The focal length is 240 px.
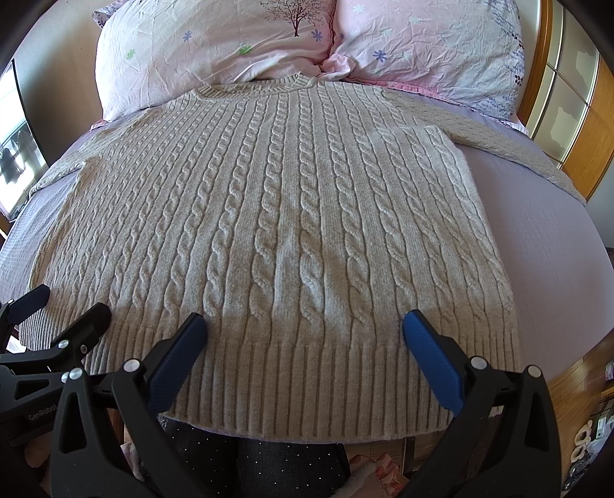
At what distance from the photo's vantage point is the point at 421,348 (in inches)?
3.38

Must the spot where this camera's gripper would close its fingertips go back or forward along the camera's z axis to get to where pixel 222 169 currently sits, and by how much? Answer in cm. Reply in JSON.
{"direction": "forward", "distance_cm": 4.0}

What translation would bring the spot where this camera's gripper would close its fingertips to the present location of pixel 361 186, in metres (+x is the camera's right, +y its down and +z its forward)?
(0.035, -0.080, 0.028)

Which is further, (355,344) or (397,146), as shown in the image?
(397,146)

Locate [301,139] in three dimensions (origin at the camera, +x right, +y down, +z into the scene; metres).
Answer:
(-0.006, -0.094, 0.190)

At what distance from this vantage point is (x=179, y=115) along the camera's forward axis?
23.7 centimetres

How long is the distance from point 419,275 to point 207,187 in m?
0.152

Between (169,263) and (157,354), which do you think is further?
(169,263)

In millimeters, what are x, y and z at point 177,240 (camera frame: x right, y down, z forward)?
(-80, -5, 131)

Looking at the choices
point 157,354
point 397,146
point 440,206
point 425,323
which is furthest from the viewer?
point 397,146

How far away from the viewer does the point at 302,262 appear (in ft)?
0.406

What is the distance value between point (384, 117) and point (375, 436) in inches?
10.66

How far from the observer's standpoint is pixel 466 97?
0.329 meters

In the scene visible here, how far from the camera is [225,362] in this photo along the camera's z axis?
0.316 feet

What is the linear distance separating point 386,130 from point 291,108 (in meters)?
0.104

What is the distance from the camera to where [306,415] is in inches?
3.35

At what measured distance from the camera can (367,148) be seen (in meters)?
0.185

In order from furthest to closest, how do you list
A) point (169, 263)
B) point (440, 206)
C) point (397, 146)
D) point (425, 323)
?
point (397, 146)
point (440, 206)
point (169, 263)
point (425, 323)

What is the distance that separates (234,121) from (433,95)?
38.7 centimetres

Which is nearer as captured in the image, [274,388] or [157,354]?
[157,354]

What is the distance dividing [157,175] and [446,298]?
0.232 m

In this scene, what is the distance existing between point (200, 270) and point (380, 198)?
0.394 ft

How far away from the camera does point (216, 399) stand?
3.40 inches

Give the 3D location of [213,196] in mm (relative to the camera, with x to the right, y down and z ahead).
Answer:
(-65, -36, 151)

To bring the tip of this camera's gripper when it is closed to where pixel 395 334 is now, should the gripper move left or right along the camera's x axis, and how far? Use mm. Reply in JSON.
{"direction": "right", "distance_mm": 41}

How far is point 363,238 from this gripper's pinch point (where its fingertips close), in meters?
0.052

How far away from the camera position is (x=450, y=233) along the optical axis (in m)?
0.138
